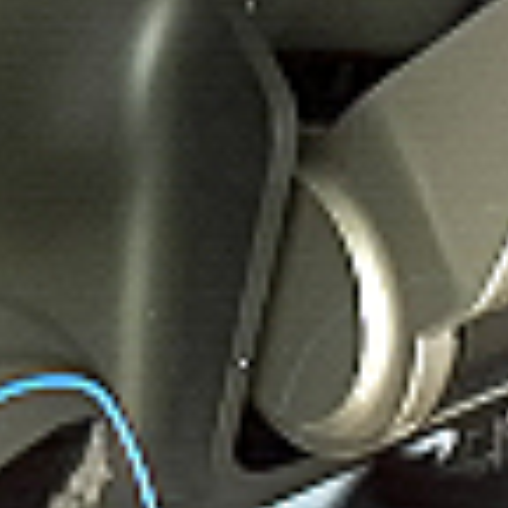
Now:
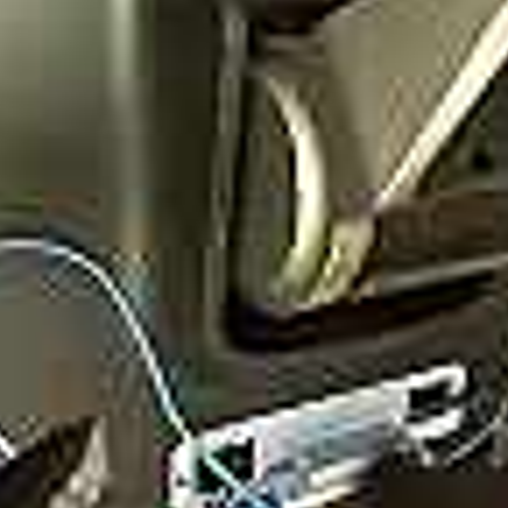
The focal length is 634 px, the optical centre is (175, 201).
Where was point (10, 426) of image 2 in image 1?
out of view
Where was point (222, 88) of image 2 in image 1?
[265, 201]
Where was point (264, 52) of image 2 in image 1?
[313, 148]
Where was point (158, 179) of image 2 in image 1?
[171, 290]
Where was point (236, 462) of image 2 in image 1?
out of view
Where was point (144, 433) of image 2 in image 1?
out of view
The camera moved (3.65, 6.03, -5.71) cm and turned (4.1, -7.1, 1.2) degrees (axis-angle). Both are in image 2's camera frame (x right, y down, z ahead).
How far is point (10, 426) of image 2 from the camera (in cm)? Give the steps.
In image 1: out of view, so can't triangulate
Depth ≈ 31.0 cm
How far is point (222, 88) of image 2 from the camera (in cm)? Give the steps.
In image 1: (265, 201)
Lens distortion: small
Without the rotation = (265, 201) rotated by (-4.1, 7.1, -1.2) degrees = (348, 244)
Parallax in y = 244 − 88 = 156 px
Pixels from centre = 244 − 201 = 43 px
Depth = (focal length × move down − pixels from centre × move ahead) / parallax = (634 × 6.03 − 43 × (-5.71)) / 156 = (3823.02 − (-245.53)) / 156 = 4068.55 / 156 = 26.1 cm
